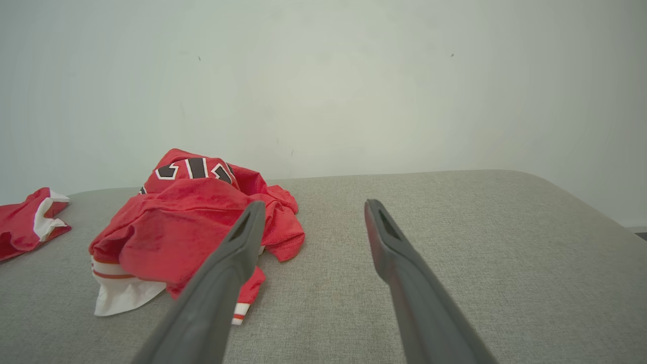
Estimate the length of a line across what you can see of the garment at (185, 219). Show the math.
Actual size ≈ 22.4 cm
Edges: (90, 252), (280, 187)
Size in the image = √((280 − 90)² + (252 − 187)²) = 201 px
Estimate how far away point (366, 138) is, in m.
0.618
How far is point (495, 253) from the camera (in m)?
0.259
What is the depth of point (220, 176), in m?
0.251
